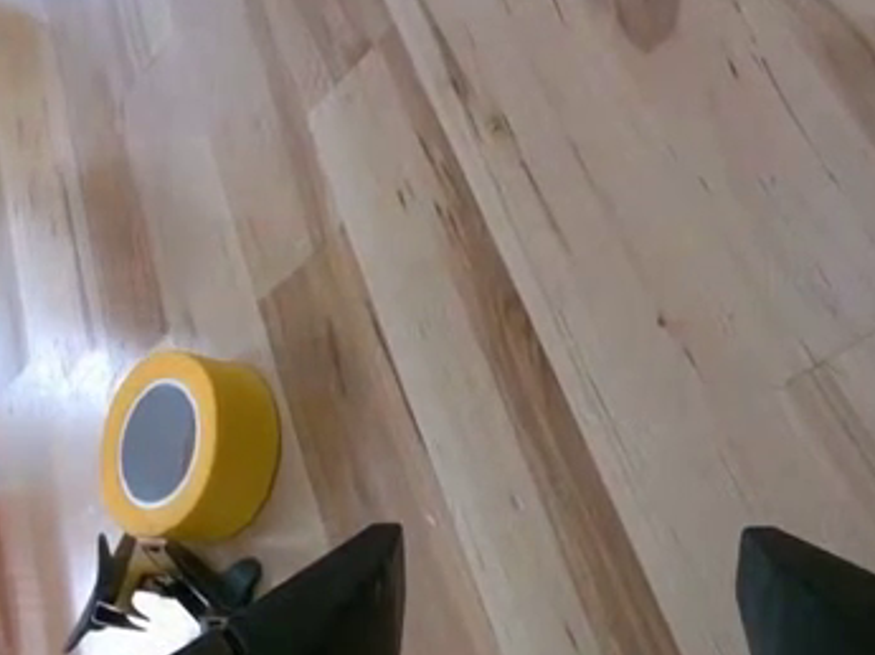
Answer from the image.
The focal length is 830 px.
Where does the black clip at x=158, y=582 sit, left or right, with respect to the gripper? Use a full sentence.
The lateral correction needed for the black clip at x=158, y=582 is to the left.
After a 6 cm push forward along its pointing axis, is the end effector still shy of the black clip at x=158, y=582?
yes
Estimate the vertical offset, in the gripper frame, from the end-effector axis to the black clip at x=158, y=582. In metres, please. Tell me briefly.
It's 0.078 m down.
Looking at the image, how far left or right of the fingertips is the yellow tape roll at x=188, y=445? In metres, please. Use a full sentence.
Laterally, the yellow tape roll at x=188, y=445 lies away from the gripper tips by 0.107 m to the left.
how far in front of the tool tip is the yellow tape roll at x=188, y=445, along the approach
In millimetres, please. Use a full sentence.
Moving straight along its axis, the tool tip reaches the level of the yellow tape roll at x=188, y=445 after 140 mm.
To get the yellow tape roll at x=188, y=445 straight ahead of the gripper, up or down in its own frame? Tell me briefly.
It's down.
